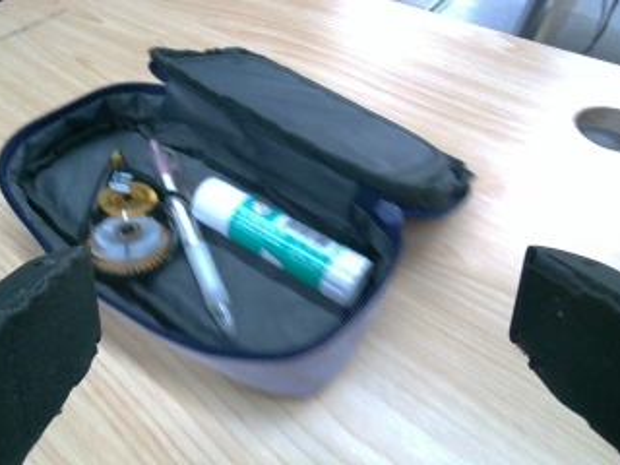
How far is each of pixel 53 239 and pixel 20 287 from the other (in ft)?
0.483

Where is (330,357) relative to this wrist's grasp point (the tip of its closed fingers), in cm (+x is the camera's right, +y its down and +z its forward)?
(1.1, 4.7, 6.9)

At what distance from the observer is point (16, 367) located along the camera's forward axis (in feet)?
0.192

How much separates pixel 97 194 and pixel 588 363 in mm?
236

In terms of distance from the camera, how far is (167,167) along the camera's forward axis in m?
0.255

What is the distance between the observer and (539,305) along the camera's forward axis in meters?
0.085

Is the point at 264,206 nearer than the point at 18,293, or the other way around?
the point at 18,293

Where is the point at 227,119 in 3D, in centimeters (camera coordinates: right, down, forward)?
(-4.9, -6.7, 24.7)

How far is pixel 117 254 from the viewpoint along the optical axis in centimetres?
19.9

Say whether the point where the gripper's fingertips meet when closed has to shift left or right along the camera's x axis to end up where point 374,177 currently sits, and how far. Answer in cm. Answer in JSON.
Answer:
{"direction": "right", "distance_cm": 3.3}

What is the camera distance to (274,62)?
0.318m

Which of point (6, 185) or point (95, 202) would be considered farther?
point (95, 202)

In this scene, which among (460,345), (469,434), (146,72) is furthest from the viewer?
(146,72)

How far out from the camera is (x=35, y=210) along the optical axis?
210mm

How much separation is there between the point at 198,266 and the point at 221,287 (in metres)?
0.017

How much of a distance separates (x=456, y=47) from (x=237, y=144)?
0.230 metres

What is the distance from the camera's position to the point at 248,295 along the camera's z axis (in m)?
0.211

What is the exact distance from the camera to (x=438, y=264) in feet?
0.776

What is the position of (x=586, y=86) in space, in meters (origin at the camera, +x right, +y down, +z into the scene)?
(0.208, -0.111, 0.340)

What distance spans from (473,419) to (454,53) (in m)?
0.294

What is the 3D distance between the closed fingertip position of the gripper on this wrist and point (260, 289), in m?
0.106

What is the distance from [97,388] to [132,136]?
165 millimetres

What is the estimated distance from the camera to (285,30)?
1.252ft

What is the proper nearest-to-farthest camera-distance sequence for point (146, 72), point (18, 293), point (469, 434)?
point (18, 293) → point (469, 434) → point (146, 72)

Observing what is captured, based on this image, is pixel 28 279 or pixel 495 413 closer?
pixel 28 279

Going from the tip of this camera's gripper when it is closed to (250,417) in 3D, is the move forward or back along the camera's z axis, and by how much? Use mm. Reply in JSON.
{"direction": "forward", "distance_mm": 71}

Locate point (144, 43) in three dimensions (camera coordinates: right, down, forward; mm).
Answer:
(-149, -170, 364)
